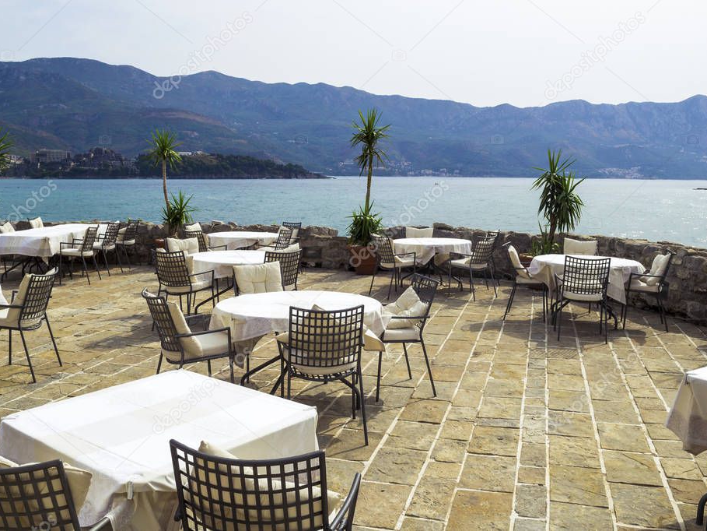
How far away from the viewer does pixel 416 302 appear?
4728mm

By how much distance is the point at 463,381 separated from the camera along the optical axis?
496cm

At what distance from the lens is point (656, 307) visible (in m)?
7.72

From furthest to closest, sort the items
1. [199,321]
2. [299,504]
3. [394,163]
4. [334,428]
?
[394,163]
[199,321]
[334,428]
[299,504]

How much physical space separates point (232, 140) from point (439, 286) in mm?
64217

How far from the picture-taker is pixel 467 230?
10254 millimetres

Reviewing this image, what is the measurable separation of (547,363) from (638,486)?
2.28m

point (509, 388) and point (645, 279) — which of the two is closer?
point (509, 388)

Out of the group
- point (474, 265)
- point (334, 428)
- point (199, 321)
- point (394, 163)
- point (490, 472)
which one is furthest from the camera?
point (394, 163)

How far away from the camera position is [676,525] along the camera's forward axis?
2811 mm

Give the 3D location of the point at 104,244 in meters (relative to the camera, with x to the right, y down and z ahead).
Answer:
(-4.07, -0.35, 10.15)

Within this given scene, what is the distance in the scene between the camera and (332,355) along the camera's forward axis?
12.4 feet

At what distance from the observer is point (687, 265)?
7.20 meters

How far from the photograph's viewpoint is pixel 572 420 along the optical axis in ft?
13.4

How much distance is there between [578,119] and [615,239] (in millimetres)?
75946

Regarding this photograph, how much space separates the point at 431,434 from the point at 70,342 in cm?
391

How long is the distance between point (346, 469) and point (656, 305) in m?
5.78

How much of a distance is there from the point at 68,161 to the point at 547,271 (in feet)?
120

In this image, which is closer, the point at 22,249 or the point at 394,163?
the point at 22,249

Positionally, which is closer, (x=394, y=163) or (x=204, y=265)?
(x=204, y=265)

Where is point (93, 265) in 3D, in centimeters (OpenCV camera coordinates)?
(-475, -1, 1135)

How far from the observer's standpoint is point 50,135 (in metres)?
58.9

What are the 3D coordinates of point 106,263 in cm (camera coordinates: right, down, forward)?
(-404, -3, 1013)
